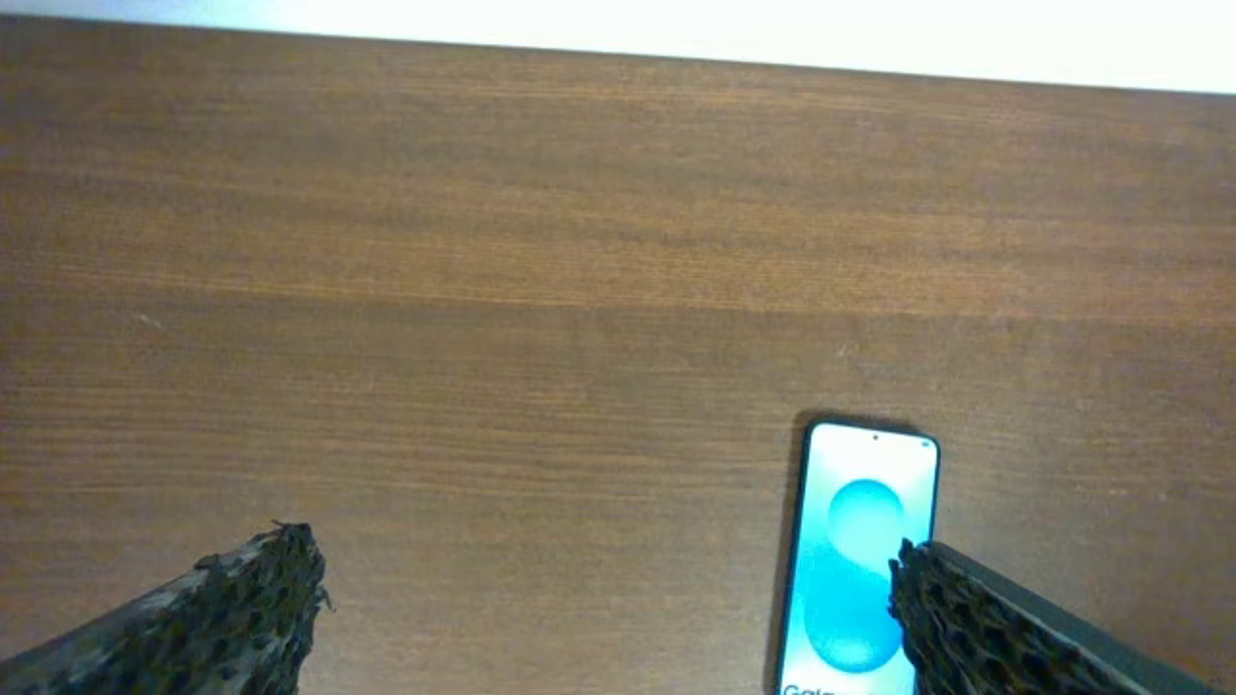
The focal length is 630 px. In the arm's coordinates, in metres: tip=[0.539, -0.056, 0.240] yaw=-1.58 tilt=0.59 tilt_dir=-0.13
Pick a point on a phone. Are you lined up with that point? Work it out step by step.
Phone: at (870, 475)
Where the gripper would land: (578, 469)
Gap right in the image ≈ 0.161 m
Gap up in the image ≈ -0.002 m
Image right, in the arm's axes = (cos(yaw), sin(yaw)) = (cos(-1.58), sin(-1.58)) = (-0.009, -1.000)
Image up, in the arm's axes = (-sin(yaw), cos(yaw)) = (1.000, -0.009)
Move = gap right × image right + gap up × image up = 0.161 × (-0.009, -1.000) + (-0.002) × (1.000, -0.009) = (-0.003, -0.161) m
Target = tip + move = (0.539, -0.056) + (-0.003, -0.161) = (0.536, -0.217) m
Distance to move = √((-0.003)² + (-0.161)²) = 0.161 m
Lined up (within 0.02 m)? 0.161 ≥ 0.02, so no
